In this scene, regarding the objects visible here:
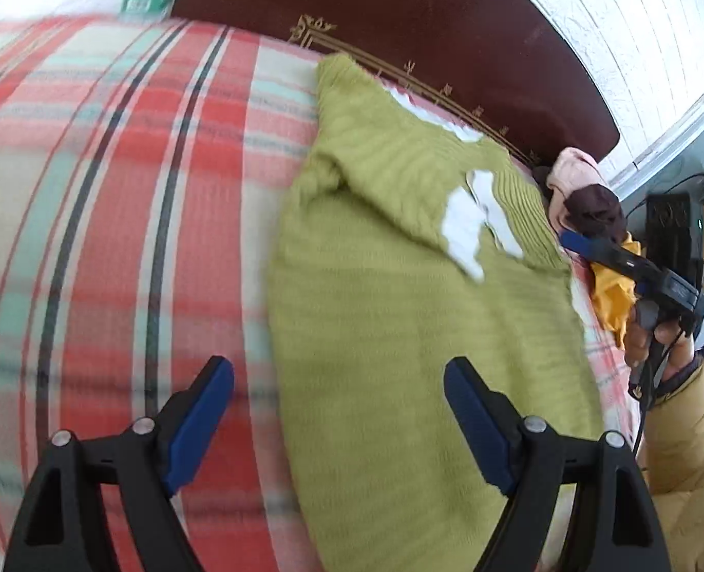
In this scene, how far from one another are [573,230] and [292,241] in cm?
44.6

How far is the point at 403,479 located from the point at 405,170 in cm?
21.7

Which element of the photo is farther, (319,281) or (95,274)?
(319,281)

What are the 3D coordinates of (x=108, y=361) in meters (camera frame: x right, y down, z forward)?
(-0.097, 0.031, 0.096)

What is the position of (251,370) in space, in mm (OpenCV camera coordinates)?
(-43, 36, 128)

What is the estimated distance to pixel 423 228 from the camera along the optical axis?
0.216 m

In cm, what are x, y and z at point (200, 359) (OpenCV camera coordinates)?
(-6.3, 3.1, 11.9)

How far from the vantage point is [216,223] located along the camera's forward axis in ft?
0.500

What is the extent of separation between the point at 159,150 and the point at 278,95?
0.434ft

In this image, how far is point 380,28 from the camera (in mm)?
283

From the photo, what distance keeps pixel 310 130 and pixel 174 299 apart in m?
0.177

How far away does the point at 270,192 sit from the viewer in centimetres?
18.1

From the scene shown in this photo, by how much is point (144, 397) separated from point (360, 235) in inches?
5.93

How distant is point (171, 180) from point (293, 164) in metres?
0.084

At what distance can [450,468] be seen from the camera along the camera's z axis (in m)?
0.144

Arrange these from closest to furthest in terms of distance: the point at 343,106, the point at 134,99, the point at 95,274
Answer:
the point at 95,274 → the point at 134,99 → the point at 343,106

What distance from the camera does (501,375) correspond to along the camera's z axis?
19.9 cm

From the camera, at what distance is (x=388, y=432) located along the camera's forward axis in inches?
5.55

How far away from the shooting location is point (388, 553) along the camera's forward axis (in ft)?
0.355

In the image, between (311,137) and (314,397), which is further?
(311,137)

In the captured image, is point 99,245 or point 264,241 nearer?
point 99,245

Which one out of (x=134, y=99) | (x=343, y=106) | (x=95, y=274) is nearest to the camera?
(x=95, y=274)

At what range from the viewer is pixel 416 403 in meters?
0.155
